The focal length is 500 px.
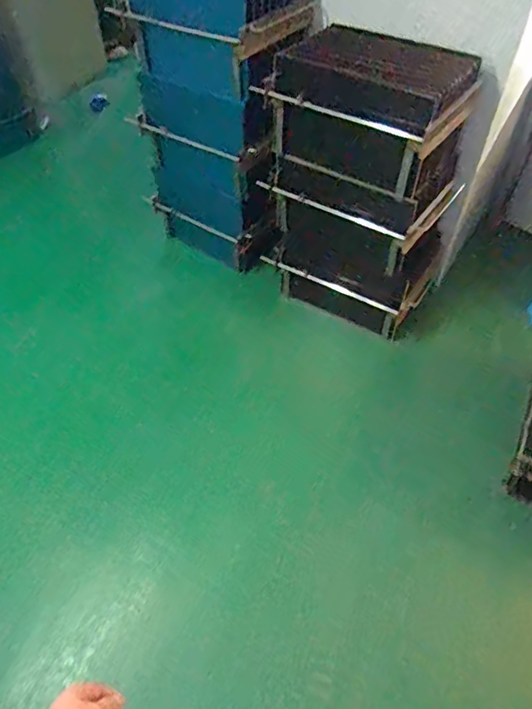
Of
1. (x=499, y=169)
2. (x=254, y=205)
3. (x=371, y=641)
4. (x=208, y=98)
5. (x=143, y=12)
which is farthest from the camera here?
(x=499, y=169)

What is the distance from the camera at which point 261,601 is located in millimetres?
1381

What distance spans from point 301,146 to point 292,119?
0.096m

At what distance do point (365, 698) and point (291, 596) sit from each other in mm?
291

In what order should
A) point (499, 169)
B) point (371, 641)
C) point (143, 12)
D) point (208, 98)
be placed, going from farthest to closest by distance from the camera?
1. point (499, 169)
2. point (208, 98)
3. point (143, 12)
4. point (371, 641)

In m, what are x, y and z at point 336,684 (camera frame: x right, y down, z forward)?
(0.170, 0.795, 1.204)

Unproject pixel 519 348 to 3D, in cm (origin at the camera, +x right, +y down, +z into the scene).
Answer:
(110.1, -2.6, 217.2)

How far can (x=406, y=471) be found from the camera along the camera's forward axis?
1659 mm

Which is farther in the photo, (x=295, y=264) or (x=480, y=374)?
(x=480, y=374)

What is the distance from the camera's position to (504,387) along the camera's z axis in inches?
87.83

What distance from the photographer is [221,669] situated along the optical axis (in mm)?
1311

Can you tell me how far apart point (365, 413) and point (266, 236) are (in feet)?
2.644

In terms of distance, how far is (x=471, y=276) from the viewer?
237.5 cm

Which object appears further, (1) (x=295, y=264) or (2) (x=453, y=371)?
(2) (x=453, y=371)

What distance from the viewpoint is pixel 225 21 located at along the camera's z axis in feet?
5.031

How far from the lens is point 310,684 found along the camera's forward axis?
4.016 feet

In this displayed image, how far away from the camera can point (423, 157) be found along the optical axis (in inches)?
57.36

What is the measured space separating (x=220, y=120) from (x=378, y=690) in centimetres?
182.7

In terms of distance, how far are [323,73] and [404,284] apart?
747 millimetres

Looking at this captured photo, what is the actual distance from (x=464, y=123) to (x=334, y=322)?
81.9cm

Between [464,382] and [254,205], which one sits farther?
[464,382]

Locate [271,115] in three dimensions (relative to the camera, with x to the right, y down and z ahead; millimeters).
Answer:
(18, -798, 1668)

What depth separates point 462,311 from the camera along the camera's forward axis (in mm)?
2407
